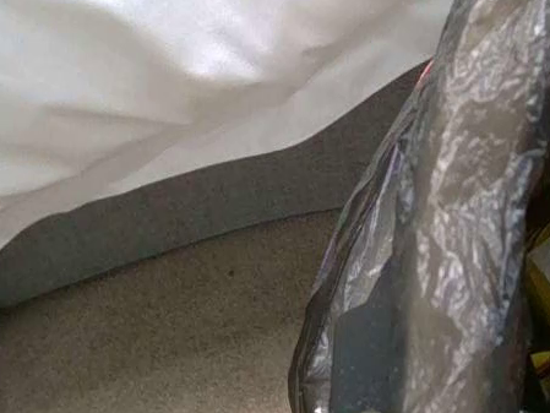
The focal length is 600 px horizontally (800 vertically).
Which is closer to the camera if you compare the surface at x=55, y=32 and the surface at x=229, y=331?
In the depth comparison of the surface at x=55, y=32 and the surface at x=229, y=331, the closer one is the surface at x=55, y=32.

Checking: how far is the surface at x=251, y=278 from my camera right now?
Measured from the camera, the surface at x=251, y=278 is 68.1 cm away.

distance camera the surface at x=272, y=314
From where the picture was taken, the surface at x=272, y=314 is about 64.7 cm away.

